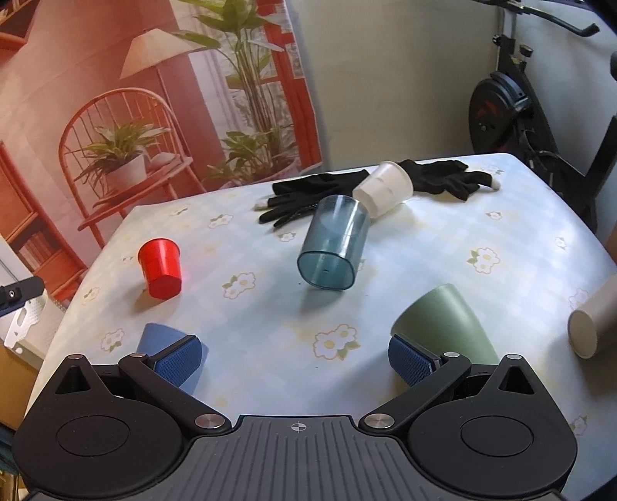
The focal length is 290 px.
[request] Sweeping the gripper from the image's right edge toward its left edge, which object does it meet first, the teal tumbler or the green cup @ (440,322)?
[reply] the green cup
[request] If you tore the picture into two strips with a vertical tear separating the black glove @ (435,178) from the red cup @ (159,254), which strip would the black glove be on, the left or right strip?
[reply] right
[request] Should the camera swing left or right to carry the black glove away from the centre of the view?
[reply] left
[request] Would a small pan to the left move the green cup @ (440,322) closer to the edge of the picture?
[reply] yes
[request] If you cut out the teal tumbler and the red cup @ (159,254) and pasted them in a row reversing their left-to-right order, which would be leftmost, the red cup @ (159,254) or the teal tumbler?
[reply] the teal tumbler
[request] Treating the image as a 2D array with row 0 at the bottom, is the teal tumbler in a higher-numbered row than the black glove?
[reply] no
